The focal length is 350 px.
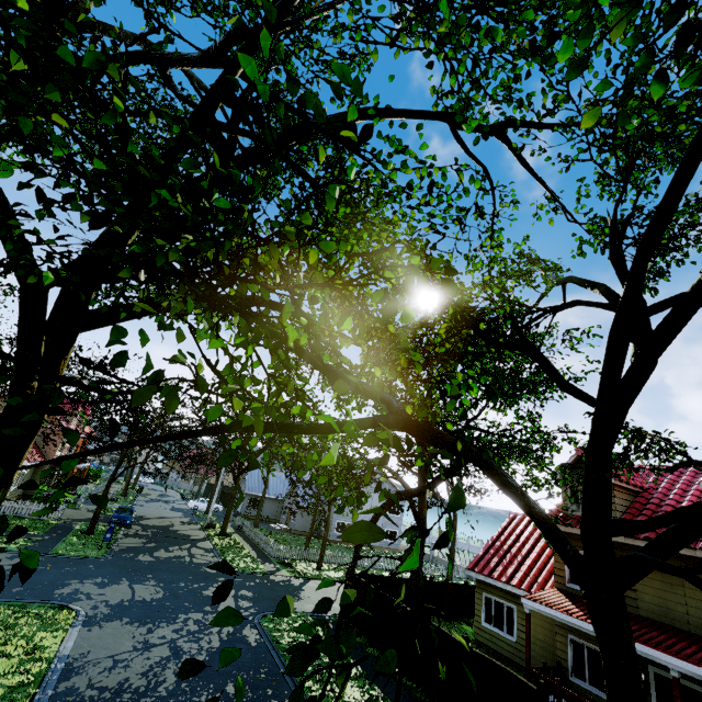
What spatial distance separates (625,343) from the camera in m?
6.23

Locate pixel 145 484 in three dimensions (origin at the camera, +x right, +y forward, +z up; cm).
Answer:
(-4142, 7069, -2684)

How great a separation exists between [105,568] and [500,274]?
24.0 meters

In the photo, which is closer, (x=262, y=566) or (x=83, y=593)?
(x=83, y=593)

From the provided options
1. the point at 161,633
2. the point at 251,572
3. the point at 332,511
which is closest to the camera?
the point at 161,633

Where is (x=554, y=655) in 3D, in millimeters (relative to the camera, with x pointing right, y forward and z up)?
(8396, 14484, -12561)

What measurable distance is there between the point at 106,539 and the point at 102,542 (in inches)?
29.1

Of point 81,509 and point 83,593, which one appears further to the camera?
point 81,509

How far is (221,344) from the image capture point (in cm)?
274

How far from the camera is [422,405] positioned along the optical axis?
4523 mm

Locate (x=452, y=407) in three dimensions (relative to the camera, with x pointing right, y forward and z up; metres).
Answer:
(1.28, 4.43, -0.71)

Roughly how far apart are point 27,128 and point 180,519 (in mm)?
44515

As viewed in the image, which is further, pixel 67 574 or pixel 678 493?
pixel 67 574

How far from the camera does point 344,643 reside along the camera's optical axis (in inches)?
80.4

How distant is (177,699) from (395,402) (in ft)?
38.5

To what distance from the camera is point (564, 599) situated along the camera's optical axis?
43.5 feet

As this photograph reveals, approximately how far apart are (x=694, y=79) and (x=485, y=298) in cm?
659

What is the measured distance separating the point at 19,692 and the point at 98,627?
412cm

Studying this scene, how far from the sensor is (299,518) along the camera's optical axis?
4353 cm

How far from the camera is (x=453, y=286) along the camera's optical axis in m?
2.80

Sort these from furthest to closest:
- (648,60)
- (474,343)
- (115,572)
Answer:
(115,572) > (474,343) > (648,60)

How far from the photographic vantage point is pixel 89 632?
40.2 ft

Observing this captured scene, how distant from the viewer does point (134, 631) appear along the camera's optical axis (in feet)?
42.4
